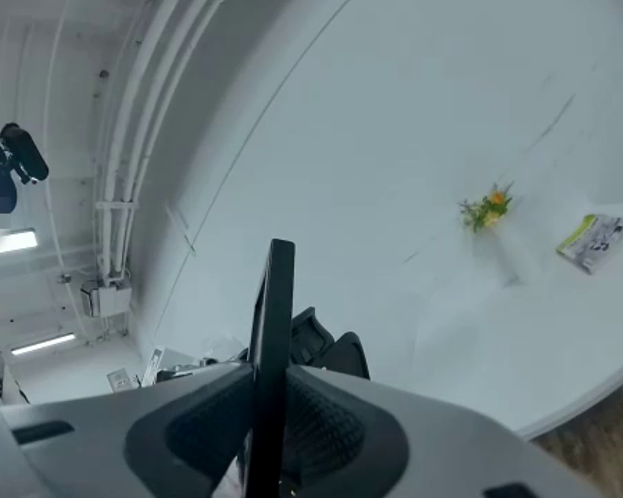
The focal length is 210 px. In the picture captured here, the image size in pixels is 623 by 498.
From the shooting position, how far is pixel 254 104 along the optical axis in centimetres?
113.1

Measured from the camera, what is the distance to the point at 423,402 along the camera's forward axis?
0.06 metres

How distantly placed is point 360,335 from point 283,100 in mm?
1300

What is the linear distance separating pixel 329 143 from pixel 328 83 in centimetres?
31.9

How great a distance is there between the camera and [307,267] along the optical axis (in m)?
1.10

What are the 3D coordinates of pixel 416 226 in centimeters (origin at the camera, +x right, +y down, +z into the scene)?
(42.2, -8.9, 82.5)

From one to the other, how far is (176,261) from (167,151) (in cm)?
110.5

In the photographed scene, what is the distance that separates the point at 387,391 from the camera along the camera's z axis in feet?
0.24

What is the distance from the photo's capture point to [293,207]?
1.10 metres

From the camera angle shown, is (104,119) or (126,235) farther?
(126,235)

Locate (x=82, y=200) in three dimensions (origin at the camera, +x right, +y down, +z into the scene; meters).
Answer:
(-2.725, -0.660, 1.591)

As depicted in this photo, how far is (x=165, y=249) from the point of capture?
6.144 feet

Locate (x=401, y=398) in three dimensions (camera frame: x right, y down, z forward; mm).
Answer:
(36, 55, 68)

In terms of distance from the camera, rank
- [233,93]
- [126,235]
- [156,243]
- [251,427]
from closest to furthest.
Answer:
[251,427] → [233,93] → [126,235] → [156,243]

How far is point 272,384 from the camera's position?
95 mm

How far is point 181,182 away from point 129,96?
32.74 inches

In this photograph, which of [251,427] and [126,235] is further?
[126,235]

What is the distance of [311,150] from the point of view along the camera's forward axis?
1.01m

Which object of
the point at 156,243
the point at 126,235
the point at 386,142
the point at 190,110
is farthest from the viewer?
the point at 156,243

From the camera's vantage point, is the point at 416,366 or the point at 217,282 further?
the point at 217,282

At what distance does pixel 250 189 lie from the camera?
1.23 m

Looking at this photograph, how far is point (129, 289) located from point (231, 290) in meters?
2.42

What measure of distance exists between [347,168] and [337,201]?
6.18 inches
